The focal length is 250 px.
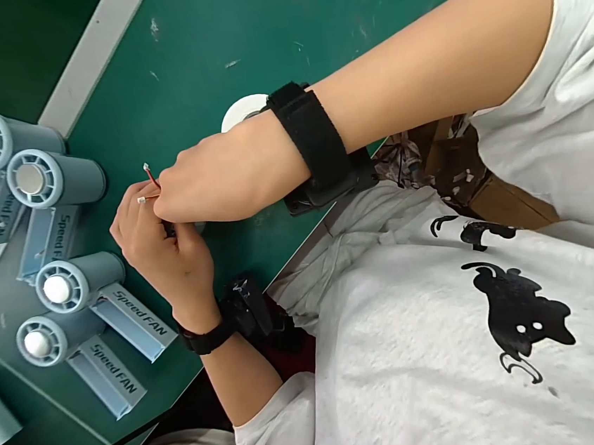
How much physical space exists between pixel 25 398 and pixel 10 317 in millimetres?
119

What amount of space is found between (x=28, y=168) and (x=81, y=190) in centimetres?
4.4

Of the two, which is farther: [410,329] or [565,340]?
[410,329]

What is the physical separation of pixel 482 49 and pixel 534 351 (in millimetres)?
144

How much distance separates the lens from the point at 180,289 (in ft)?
0.704

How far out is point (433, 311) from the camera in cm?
17.0

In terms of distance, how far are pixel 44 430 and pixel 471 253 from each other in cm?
61.1

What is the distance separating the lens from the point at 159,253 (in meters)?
0.196

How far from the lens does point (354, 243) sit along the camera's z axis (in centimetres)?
40.4

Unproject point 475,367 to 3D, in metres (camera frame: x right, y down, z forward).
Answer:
(0.107, 0.087, 0.150)

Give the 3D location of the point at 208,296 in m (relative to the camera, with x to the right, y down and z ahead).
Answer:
(-0.083, 0.069, 0.233)

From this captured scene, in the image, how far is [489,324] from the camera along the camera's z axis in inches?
5.37

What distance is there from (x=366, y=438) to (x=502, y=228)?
7.11 inches

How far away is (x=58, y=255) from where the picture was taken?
0.962 ft

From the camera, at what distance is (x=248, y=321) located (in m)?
0.256

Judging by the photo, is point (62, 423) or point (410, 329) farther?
point (62, 423)

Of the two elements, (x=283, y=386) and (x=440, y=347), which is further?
(x=283, y=386)

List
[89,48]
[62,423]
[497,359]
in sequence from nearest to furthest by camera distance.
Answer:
[497,359]
[89,48]
[62,423]

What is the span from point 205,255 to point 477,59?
228mm

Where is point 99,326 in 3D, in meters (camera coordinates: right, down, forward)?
(-0.246, 0.130, 0.311)

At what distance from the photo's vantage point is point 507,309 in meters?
0.137

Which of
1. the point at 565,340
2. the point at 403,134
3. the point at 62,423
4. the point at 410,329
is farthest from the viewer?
the point at 403,134

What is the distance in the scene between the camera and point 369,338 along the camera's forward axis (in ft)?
0.705
